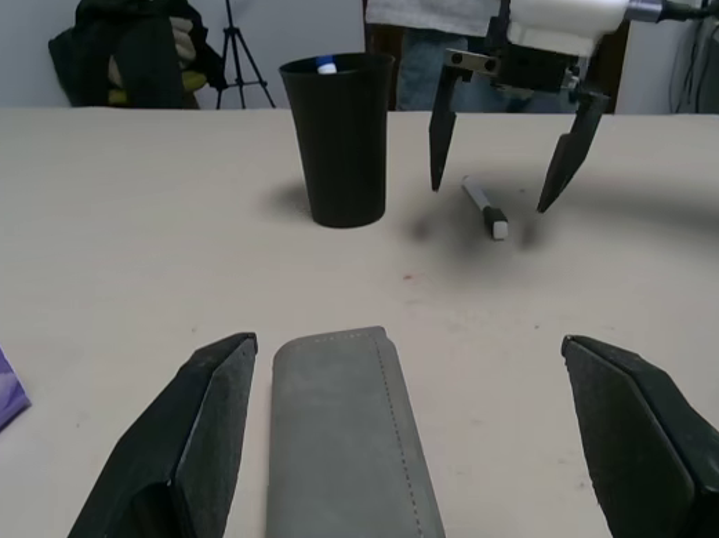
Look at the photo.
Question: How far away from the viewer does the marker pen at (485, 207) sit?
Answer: about 40.7 cm

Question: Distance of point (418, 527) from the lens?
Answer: about 16.6 cm

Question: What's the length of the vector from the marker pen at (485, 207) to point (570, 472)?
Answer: about 23.6 cm

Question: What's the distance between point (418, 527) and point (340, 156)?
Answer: about 27.3 cm

